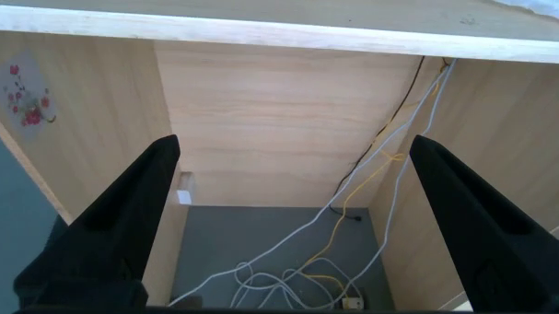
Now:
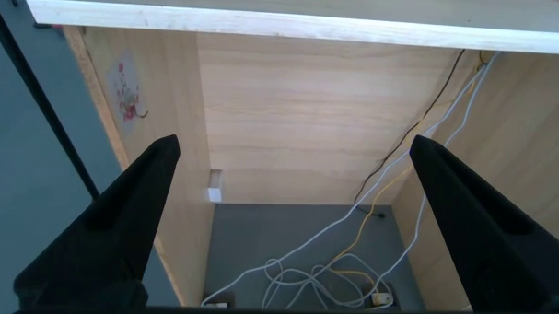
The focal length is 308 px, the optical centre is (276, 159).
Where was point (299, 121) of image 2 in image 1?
[266, 122]
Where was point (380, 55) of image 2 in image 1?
[343, 56]
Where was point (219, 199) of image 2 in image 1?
[189, 201]
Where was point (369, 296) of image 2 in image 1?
[339, 300]
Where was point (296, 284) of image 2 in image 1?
[266, 288]
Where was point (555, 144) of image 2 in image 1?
[510, 148]
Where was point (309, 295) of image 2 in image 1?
[279, 299]
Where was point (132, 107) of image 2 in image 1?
[34, 111]
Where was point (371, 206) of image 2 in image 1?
[343, 209]
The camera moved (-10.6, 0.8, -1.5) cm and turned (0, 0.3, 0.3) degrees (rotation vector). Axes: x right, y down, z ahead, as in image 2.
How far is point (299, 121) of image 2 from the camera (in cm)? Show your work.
Match in image 1: (266, 122)
Lens distortion: small
Without the rotation = (266, 122) rotated by (0, -0.3, -0.3) degrees = (264, 122)
Disparity in x = 264 - 299 = -35 px
Pixels from centre = 264 - 276 = -12 px
Depth = (focal length * move right - pixels from centre * move ahead) / disparity = (308 * (-10.6) - (-12) * (-1.5)) / (-35) = (-3264.8 - 18) / (-35) = -3282.8 / (-35) = 93.8 cm
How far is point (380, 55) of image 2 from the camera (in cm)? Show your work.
Match in image 1: (343, 56)
Lens distortion: small
Without the rotation = (343, 56) rotated by (0, -0.3, -0.3) degrees = (341, 56)
Disparity in x = 341 - 380 = -39 px
Pixels from centre = 341 - 276 = 65 px
Depth = (focal length * move right - pixels from centre * move ahead) / disparity = (308 * (-10.6) - 65 * (-1.5)) / (-39) = (-3264.8 - (-97.5)) / (-39) = -3167.3 / (-39) = 81.2 cm
